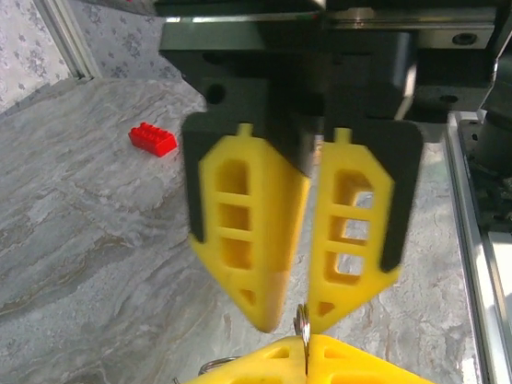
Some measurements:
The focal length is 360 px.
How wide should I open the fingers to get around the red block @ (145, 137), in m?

Somewhere near 0.034 m.

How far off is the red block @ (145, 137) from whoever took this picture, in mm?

About 487 mm.

